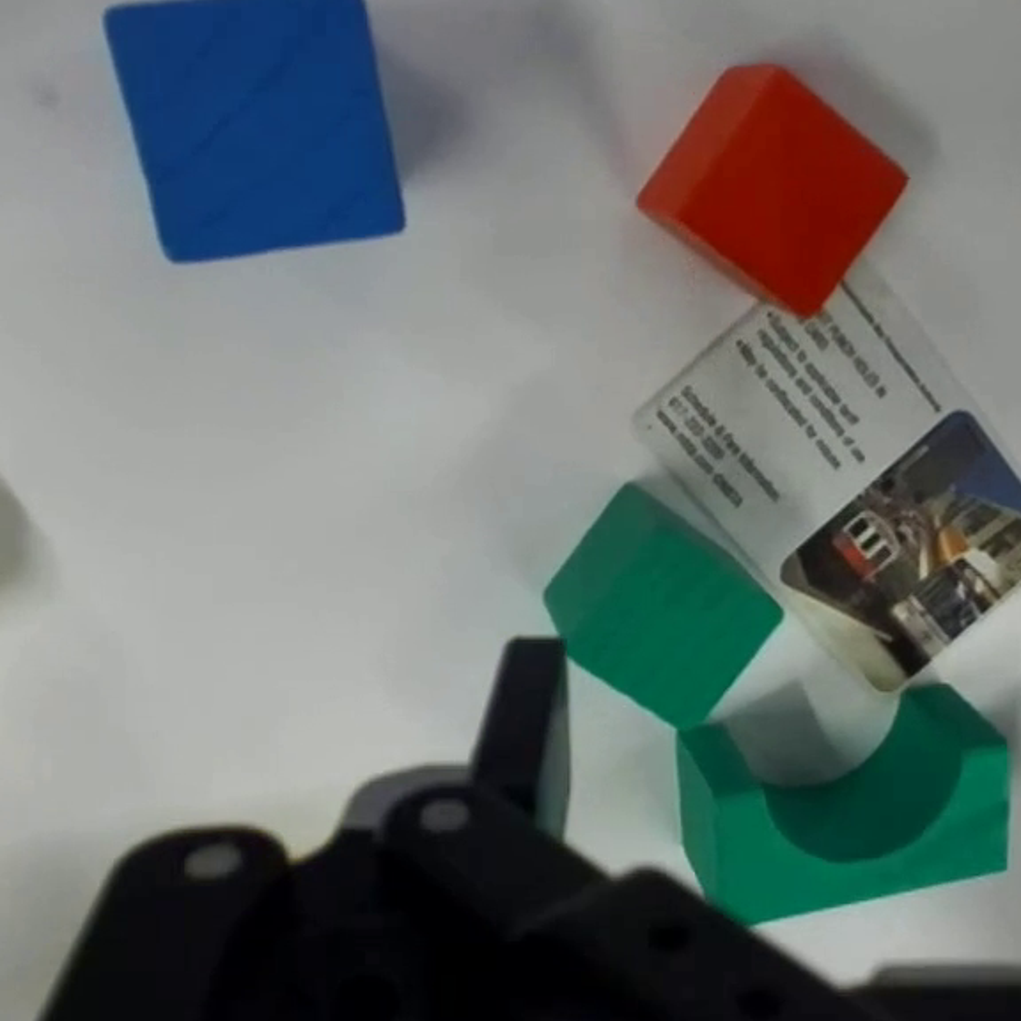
- Estimate the green square at (660, 607)'s real width, not how big it looks in the image. [centimetres] Digits only.
= 3.8
- Using depth, how far is the smooth white table at (277, 451) from the faintly grained blue block at (261, 128)? [centimetres] Digits only.
= 8.1
- Tell me which of the faintly grained blue block at (261, 128) and the smooth white table at (277, 451) sits nearer to the lens.
= faintly grained blue block
- Quick check: how far is the curve-notched green block at (853, 832) from the green square at (660, 607)? [centimetres] Digits only.
= 7.0
